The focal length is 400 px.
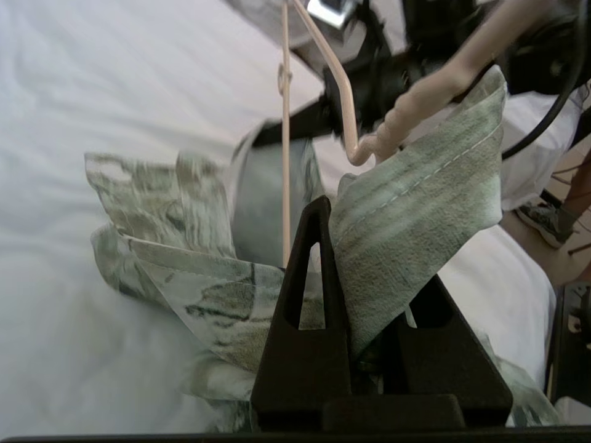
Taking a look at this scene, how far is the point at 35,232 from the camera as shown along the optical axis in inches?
13.89

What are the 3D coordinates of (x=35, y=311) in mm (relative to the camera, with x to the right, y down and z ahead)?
(-205, 71, 319)

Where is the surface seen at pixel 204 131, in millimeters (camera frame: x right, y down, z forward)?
(-109, -108, 486)

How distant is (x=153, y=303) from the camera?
0.352 m

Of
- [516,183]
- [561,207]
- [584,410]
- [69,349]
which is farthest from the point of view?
[561,207]

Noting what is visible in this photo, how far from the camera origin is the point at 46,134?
1.340 ft

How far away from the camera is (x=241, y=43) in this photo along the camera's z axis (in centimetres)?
61.9

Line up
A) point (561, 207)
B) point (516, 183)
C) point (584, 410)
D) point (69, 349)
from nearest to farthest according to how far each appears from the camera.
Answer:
1. point (69, 349)
2. point (584, 410)
3. point (516, 183)
4. point (561, 207)

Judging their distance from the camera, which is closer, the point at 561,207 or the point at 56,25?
the point at 56,25

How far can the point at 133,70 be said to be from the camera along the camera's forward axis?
19.63 inches

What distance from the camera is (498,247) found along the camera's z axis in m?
0.574

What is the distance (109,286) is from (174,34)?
38.5cm

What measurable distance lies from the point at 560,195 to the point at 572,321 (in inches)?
54.21

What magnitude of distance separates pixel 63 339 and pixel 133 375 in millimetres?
60

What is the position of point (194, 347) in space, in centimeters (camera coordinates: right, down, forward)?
(-8.5, 10.7, 34.0)

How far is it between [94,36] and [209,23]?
0.176 m

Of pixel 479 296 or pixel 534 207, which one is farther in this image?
pixel 534 207

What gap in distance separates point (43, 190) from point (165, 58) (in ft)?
0.819

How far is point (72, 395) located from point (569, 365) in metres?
0.544

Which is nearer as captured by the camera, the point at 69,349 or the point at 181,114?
the point at 69,349

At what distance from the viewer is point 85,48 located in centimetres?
49.1

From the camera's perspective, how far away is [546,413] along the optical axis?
0.407 meters

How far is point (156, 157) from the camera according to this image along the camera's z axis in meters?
0.439
